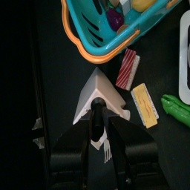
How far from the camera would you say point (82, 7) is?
293 mm

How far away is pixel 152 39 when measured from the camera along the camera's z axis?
0.30 meters

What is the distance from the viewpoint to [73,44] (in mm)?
384

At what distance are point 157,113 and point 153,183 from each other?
252 millimetres

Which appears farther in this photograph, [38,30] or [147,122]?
[38,30]

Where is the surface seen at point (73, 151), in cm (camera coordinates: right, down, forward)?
(-1.2, 2.6, 7.2)

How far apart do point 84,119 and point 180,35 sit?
0.27 meters

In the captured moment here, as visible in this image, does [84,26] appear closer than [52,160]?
No

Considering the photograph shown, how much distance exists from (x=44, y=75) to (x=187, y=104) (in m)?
0.42

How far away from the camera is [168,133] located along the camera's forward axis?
0.890 feet

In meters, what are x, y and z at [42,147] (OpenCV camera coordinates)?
(-0.166, 0.129, 0.379)

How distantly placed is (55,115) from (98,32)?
24.2 cm

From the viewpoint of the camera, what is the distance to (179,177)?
25.9cm

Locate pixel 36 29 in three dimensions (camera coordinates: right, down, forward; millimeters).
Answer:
(-221, -196, 449)

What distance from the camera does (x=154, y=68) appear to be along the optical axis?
291 mm

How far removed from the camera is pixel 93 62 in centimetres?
22.6

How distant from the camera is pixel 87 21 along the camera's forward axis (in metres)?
0.30

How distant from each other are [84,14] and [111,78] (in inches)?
5.75

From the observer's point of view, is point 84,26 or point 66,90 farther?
point 66,90

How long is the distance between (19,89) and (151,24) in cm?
37.3

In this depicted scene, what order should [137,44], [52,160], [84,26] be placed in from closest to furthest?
[52,160]
[84,26]
[137,44]

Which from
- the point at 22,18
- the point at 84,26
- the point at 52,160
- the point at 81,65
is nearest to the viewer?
the point at 52,160

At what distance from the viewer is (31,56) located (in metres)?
0.42
